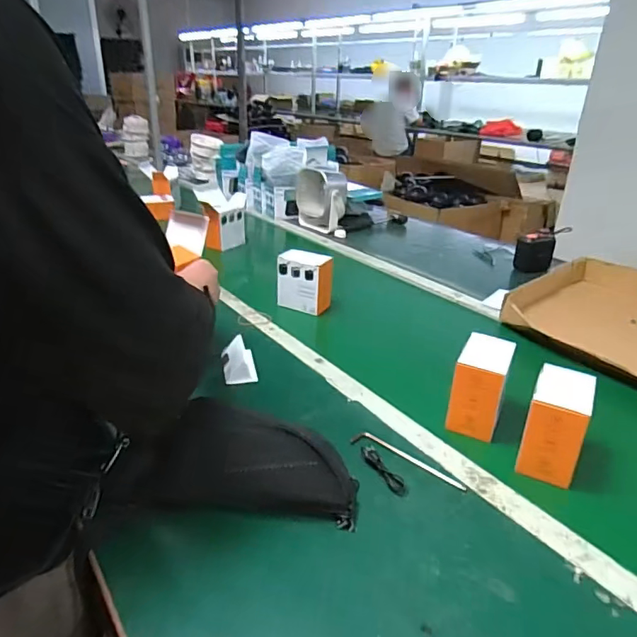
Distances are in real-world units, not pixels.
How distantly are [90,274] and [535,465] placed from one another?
1.826ft

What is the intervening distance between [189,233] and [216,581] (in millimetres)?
519

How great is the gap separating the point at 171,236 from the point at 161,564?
503 millimetres

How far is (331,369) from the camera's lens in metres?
0.829

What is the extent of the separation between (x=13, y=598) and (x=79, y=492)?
20.6 centimetres

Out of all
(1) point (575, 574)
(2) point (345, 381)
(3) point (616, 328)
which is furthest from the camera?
(3) point (616, 328)

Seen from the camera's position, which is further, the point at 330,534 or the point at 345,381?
the point at 345,381

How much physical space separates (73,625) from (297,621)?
368 mm

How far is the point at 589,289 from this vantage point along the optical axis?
3.648 feet

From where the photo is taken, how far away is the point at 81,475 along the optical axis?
531 mm

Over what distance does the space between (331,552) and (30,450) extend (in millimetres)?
314

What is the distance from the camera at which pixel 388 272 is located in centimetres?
127.5

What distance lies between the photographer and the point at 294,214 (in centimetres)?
167.3

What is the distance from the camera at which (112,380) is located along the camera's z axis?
0.537 metres

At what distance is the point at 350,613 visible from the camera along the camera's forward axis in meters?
0.466

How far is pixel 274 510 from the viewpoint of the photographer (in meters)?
0.551

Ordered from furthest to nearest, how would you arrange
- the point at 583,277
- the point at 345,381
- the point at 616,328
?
the point at 583,277 > the point at 616,328 > the point at 345,381

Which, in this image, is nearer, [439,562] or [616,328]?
[439,562]

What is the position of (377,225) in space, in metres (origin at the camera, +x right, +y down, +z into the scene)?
(0.201, -0.316, 1.694)

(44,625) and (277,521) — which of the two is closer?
(277,521)

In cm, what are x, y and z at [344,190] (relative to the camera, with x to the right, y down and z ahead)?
(8.1, -40.5, 157.0)

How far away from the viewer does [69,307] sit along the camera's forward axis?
18.67 inches

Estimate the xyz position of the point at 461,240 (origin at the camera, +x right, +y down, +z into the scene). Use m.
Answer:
(0.442, -0.239, 1.536)
